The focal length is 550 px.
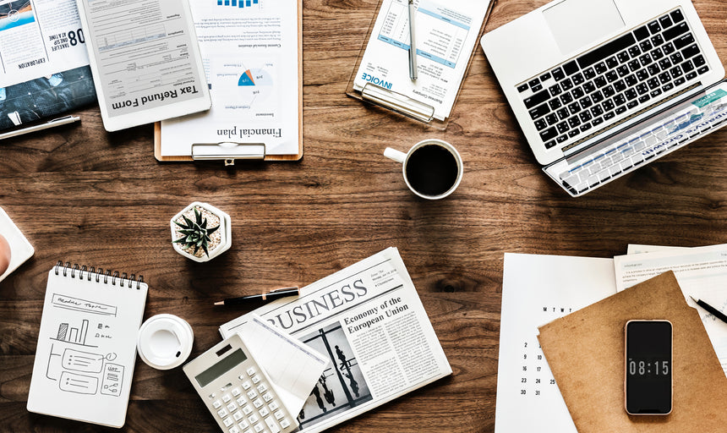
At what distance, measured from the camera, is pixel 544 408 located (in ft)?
3.21

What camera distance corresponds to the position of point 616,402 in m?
0.97

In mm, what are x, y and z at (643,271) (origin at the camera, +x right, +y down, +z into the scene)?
(491, 97, 971)

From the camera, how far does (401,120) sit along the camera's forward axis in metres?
0.98

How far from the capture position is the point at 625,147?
894 millimetres

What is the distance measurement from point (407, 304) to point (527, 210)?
269 millimetres

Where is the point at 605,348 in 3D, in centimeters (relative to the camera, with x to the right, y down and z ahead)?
(43, 23, 97)

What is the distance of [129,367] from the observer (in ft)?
3.23

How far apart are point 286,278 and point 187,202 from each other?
0.73 ft

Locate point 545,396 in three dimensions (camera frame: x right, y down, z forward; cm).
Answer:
(32, 32, 98)

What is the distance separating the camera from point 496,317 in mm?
983

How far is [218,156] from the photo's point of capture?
976 millimetres

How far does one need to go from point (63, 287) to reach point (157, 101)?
0.37 meters

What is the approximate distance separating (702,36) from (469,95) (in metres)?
0.39

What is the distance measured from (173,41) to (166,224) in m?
0.32

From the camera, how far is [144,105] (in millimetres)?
979

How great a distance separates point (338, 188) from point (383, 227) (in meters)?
0.11

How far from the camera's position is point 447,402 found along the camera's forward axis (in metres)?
0.99
